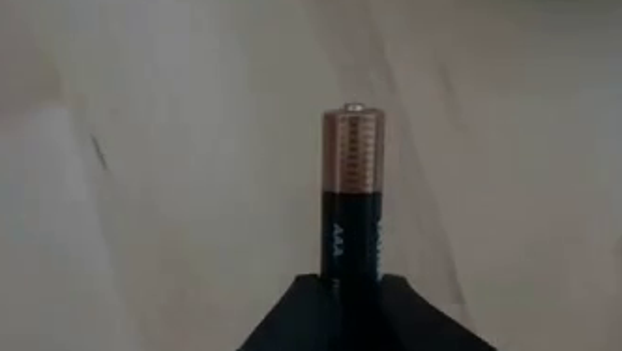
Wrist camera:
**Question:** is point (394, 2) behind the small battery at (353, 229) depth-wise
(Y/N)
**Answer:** Y

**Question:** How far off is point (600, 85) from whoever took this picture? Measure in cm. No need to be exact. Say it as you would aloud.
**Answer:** Eighteen centimetres

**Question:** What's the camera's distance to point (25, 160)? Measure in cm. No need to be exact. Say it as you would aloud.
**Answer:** Seventeen centimetres

